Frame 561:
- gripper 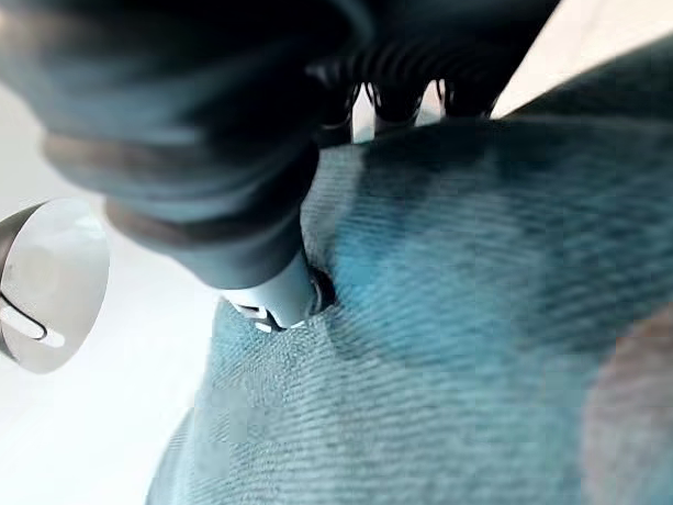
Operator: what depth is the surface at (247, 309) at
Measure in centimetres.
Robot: 9.9 cm
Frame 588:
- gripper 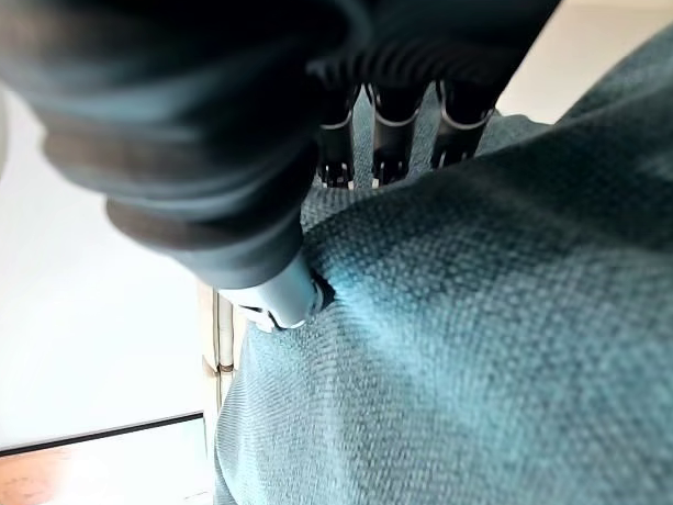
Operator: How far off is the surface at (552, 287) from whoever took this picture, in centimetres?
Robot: 7.3 cm
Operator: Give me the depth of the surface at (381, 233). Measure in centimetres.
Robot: 9.5 cm
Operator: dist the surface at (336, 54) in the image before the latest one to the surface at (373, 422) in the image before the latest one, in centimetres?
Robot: 8.4 cm
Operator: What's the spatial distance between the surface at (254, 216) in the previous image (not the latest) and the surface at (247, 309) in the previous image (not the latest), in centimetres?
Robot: 4.0 cm
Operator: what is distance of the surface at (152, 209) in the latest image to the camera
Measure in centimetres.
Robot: 6.4 cm
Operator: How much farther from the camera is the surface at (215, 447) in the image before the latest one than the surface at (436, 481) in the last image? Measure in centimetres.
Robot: 3.8 cm
